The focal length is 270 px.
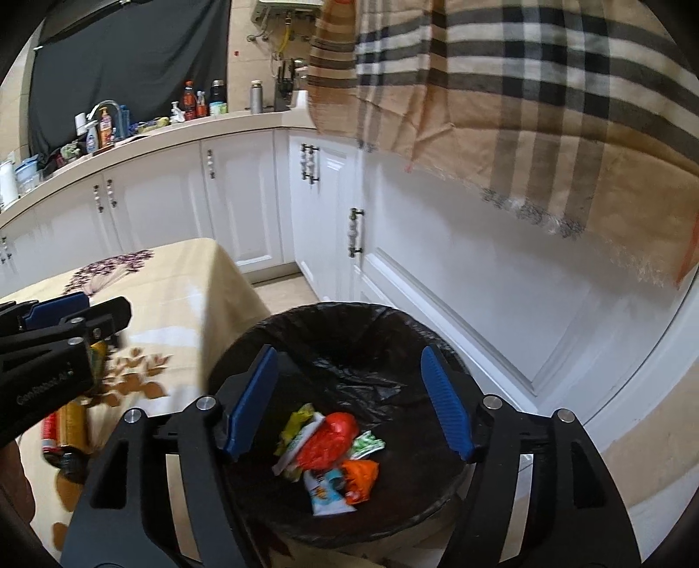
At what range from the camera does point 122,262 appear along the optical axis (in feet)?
0.905

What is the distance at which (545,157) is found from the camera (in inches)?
6.38

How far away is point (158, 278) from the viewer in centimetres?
24.8

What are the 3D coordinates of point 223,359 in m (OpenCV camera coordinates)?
(-0.135, 0.083, 0.255)

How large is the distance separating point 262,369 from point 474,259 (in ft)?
1.028

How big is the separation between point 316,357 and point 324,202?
0.520 meters

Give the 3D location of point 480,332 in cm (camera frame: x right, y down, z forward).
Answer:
(18.4, 7.2, 34.7)

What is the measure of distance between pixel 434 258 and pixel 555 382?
0.843 ft

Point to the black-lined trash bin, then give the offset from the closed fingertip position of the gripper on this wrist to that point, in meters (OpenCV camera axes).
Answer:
[395, 316], offset (0.053, 0.006, 0.194)

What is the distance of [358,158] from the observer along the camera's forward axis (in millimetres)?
530

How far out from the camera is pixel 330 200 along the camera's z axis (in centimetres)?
71.3

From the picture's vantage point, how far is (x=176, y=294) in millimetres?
225

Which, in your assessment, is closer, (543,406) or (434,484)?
(434,484)

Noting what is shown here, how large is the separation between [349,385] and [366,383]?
2.4 cm

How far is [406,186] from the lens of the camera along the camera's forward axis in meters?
0.418

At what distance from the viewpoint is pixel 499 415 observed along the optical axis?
65 millimetres

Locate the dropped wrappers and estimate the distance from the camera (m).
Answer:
(330,452), 0.250 m

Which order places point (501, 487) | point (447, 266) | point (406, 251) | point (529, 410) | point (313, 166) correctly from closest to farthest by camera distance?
point (501, 487)
point (529, 410)
point (447, 266)
point (406, 251)
point (313, 166)

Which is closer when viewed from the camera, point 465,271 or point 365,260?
point 465,271
